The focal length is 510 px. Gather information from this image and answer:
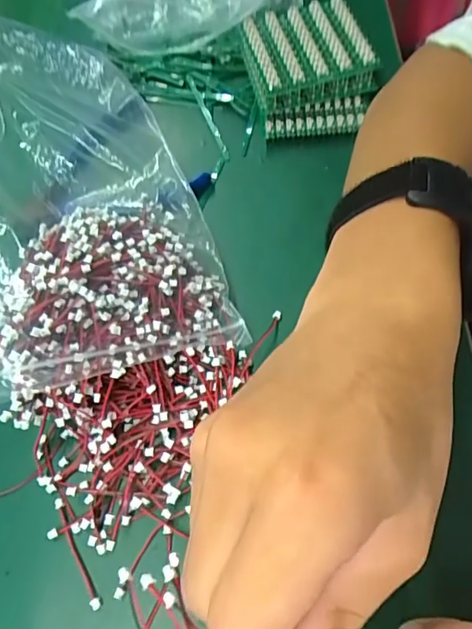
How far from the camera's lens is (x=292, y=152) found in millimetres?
374

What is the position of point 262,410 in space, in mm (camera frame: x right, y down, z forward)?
(7, 25, 133)

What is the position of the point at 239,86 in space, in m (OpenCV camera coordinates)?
(0.003, -0.181, 0.399)

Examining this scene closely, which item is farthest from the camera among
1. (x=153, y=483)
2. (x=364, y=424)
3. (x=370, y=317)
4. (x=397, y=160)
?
(x=397, y=160)

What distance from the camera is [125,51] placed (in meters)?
0.419

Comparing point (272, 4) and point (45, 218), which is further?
point (272, 4)

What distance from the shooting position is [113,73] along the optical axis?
365 mm

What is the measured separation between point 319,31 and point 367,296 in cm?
29.9

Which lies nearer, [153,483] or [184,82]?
[153,483]

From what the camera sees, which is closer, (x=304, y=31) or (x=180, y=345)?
(x=180, y=345)

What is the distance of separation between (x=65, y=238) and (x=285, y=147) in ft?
0.573

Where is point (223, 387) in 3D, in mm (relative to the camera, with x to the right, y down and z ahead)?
(-7, 42, 291)

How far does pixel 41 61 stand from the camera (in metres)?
0.318

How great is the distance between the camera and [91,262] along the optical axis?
29.1 centimetres

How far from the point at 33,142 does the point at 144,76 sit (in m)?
0.160

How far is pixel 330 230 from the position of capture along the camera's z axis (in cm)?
22.2

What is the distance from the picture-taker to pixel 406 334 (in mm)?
157

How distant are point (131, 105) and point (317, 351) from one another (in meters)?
0.288

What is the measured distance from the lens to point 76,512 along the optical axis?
0.278m

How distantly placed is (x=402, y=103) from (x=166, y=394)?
216mm

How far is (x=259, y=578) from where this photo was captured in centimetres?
11.6

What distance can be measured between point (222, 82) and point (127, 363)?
0.837 ft

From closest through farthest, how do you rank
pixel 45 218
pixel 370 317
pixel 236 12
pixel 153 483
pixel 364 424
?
1. pixel 364 424
2. pixel 370 317
3. pixel 153 483
4. pixel 45 218
5. pixel 236 12
